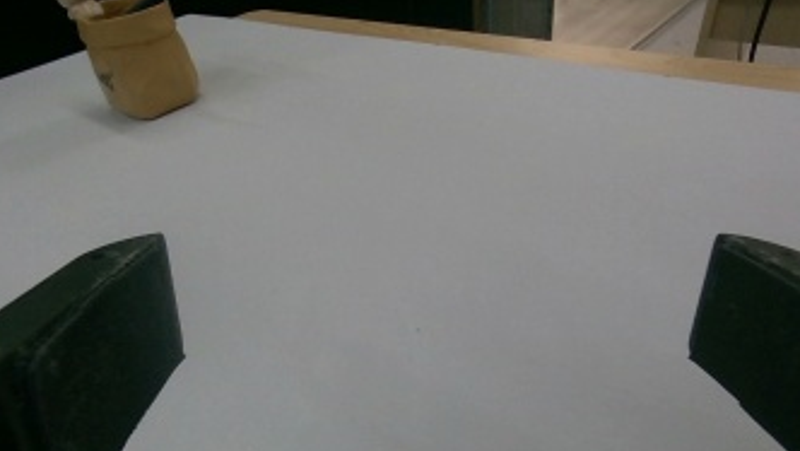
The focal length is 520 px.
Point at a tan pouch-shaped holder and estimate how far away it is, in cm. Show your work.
Position in the image: (138, 56)
Opposite edges: (95, 73), (179, 38)
Apparent span = √((179 − 95)² + (73 − 38)²) = 91 px
Physical span ≈ 7.1 cm
Distance = focal length × physical span ÷ apparent span = 520 × 7.1 ÷ 91 = 40.6 cm
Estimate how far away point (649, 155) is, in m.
0.29
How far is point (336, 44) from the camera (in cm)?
51.2
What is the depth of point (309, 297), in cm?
23.3
